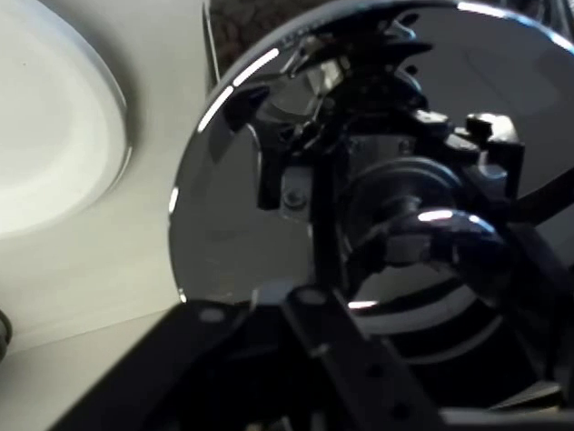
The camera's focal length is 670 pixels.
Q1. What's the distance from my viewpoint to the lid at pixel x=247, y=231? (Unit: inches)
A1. Approx. 8.1 inches

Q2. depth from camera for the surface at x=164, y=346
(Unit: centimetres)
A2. Approx. 11.0 centimetres

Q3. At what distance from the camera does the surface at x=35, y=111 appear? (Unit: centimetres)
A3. Approx. 37.6 centimetres

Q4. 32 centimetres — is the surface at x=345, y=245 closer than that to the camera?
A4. Yep

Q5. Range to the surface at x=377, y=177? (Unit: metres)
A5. Approx. 0.186 metres

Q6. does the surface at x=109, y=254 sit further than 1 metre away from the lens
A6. Nope

